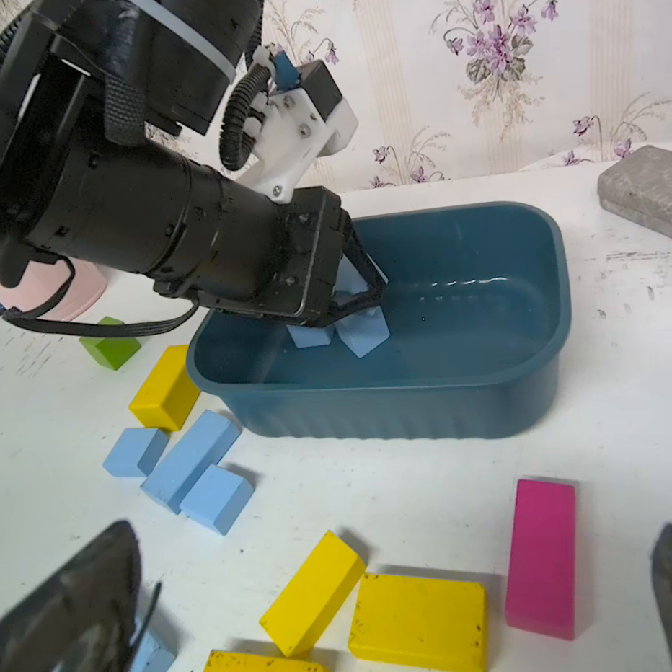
i wonder if the small blue cube at (219, 495) is wider than 71 mm
Return a boolean. -> False
To grasp the pink block at (541, 582), what opening width is needed? -> Around 29 mm.
Which one is farther, camera-wise: the pink block at (541, 582) or the small blue cube at (219, 495)? -> The small blue cube.
Distance between the pink block at (541, 582) and the small blue cube at (219, 495) please -> Around 190 mm.
